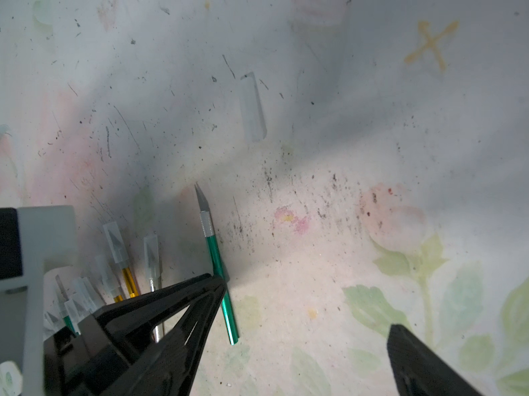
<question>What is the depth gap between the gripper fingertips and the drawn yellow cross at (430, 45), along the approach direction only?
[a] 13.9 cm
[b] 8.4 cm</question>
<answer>[b]</answer>
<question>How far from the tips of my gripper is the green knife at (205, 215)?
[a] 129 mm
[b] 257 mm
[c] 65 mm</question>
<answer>[a]</answer>
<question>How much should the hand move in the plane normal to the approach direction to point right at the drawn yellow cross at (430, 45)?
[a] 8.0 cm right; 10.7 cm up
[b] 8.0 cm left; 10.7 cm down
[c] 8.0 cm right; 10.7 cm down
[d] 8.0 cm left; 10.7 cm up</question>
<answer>[a]</answer>
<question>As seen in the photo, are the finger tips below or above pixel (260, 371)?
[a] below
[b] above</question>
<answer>[b]</answer>
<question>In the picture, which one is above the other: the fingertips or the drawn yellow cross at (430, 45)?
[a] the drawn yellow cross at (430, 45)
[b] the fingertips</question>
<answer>[a]</answer>
